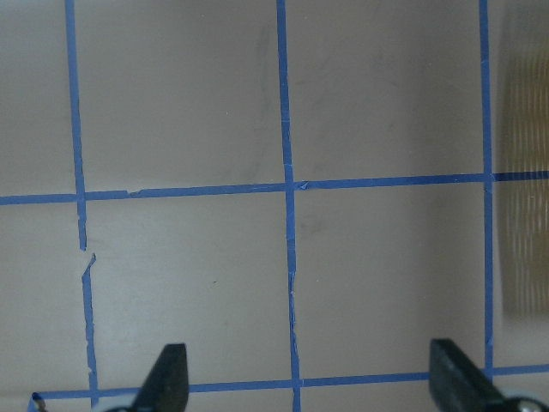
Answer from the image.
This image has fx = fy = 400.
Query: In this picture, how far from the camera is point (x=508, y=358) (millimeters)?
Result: 492
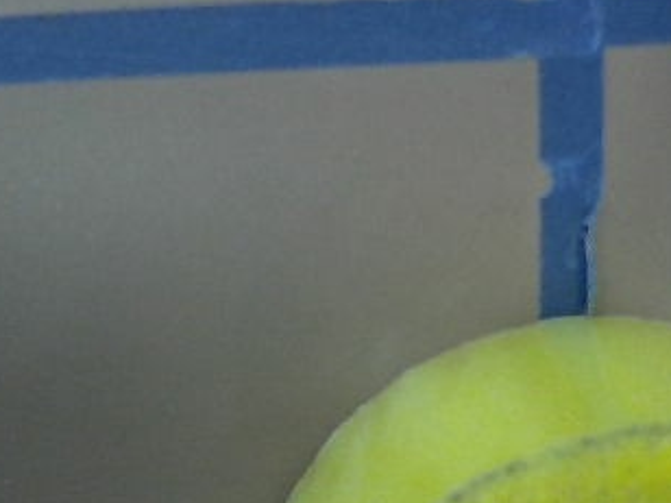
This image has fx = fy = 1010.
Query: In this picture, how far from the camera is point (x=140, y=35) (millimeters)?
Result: 154
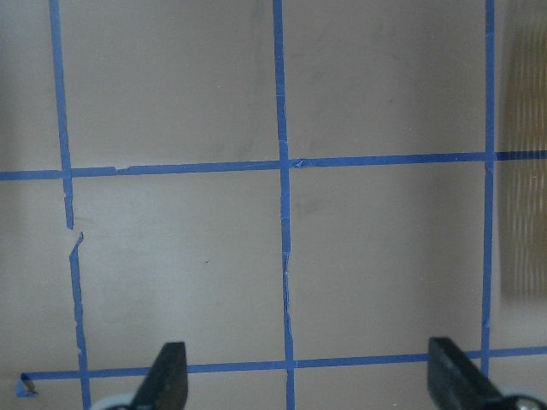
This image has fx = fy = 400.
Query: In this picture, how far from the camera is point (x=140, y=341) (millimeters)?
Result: 472
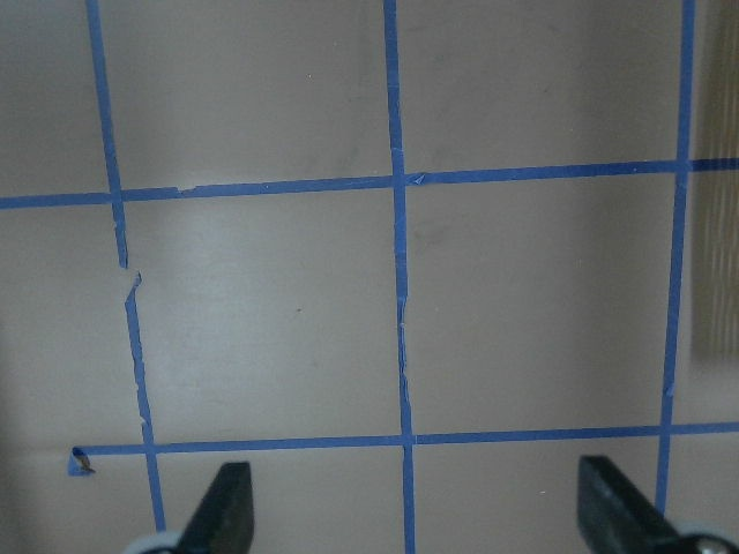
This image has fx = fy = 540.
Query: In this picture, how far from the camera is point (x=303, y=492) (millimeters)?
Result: 520
